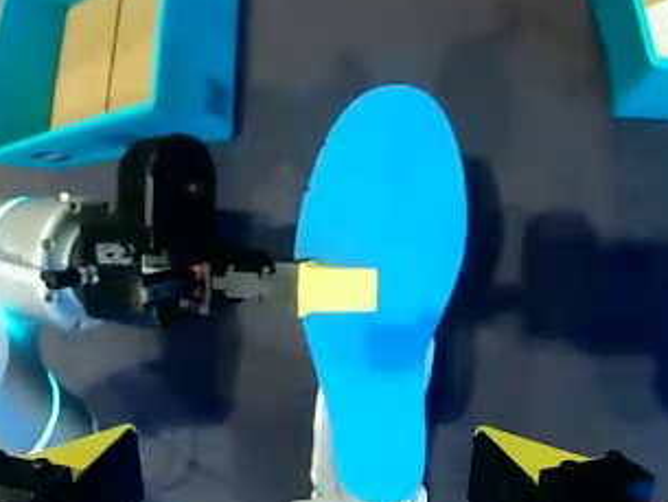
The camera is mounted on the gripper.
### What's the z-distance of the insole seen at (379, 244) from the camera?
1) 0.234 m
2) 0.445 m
1) 0.234 m

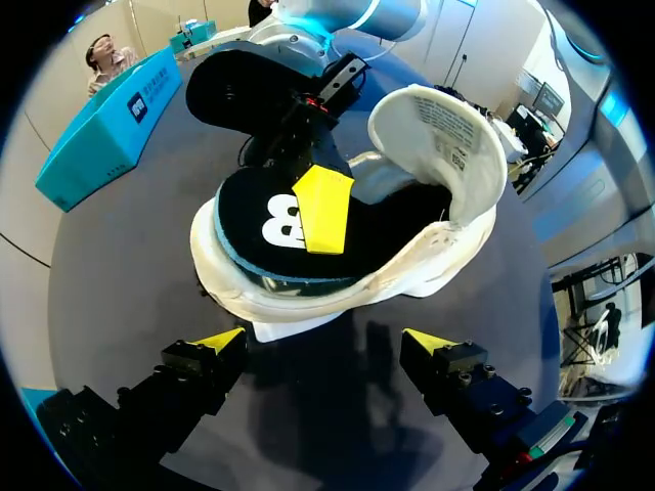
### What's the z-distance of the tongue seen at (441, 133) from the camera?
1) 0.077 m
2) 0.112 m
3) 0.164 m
1) 0.077 m

